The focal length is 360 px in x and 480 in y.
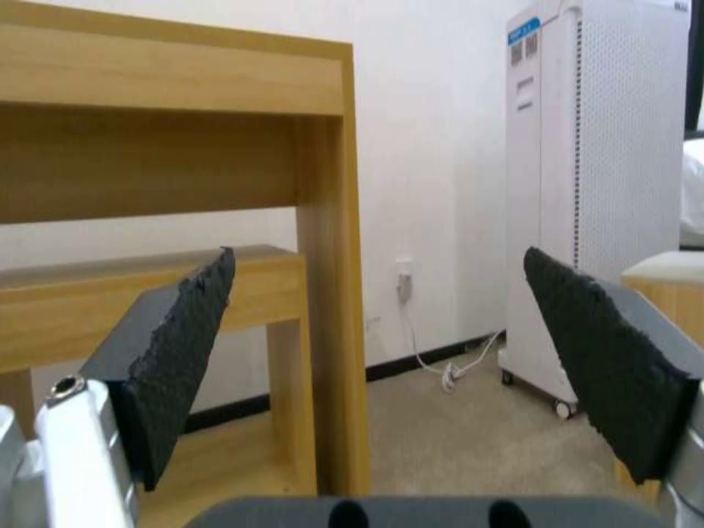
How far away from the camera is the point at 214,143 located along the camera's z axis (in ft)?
3.008

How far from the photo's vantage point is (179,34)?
58.7 cm

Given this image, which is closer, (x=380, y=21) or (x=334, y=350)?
(x=334, y=350)

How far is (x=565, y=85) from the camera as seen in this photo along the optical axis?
3.703 feet

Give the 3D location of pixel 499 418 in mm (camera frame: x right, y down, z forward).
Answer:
(525, 415, 1279)

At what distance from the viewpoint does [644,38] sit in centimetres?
117.6

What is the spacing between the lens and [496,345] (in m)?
1.863

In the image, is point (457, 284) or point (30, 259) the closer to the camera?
point (30, 259)

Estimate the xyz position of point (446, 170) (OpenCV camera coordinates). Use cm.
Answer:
(44.8, -33.7, 171.3)

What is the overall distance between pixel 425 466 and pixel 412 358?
2.133 ft

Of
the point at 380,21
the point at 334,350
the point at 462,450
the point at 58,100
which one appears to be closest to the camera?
the point at 58,100

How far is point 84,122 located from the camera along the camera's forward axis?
2.616ft

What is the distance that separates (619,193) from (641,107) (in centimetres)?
23.0

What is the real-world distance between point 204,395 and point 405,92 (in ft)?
4.113

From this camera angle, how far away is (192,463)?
94.7 cm

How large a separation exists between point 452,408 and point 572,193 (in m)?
0.700

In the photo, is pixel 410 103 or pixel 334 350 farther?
pixel 410 103

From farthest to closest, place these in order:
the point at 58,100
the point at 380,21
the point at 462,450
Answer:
the point at 380,21 → the point at 462,450 → the point at 58,100

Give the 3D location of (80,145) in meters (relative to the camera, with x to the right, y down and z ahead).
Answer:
(-0.617, -0.202, 0.806)

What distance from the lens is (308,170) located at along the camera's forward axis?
0.919 metres

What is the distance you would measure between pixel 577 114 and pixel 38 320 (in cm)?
138.8

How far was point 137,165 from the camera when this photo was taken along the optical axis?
0.860 m

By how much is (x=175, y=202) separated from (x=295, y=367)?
455 millimetres
